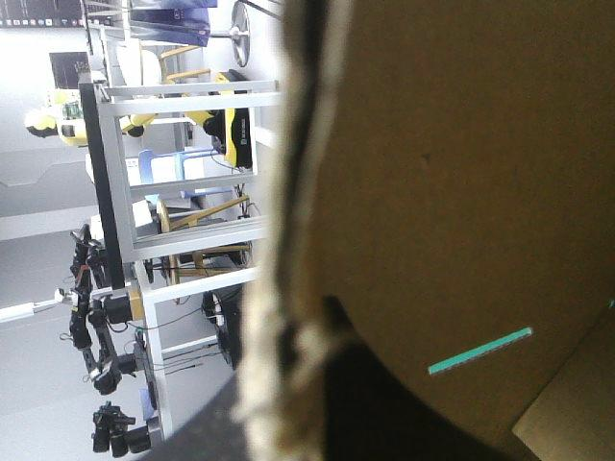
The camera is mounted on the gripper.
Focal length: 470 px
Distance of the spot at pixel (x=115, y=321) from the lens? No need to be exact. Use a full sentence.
From where the picture was taken, the spot at pixel (x=115, y=321) is about 199 cm away.
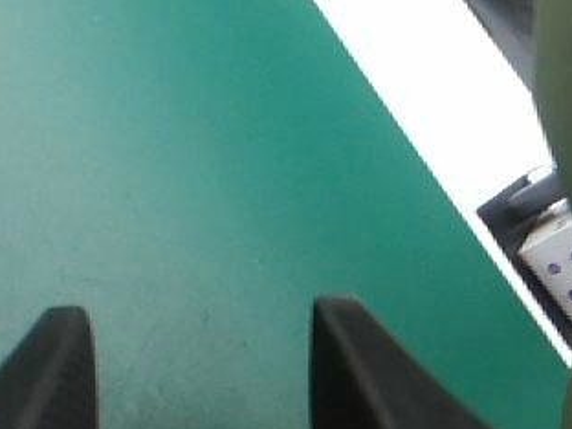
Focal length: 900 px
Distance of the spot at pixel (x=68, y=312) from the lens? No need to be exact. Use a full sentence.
From where the picture was taken, the spot at pixel (x=68, y=312) is about 11 cm away.
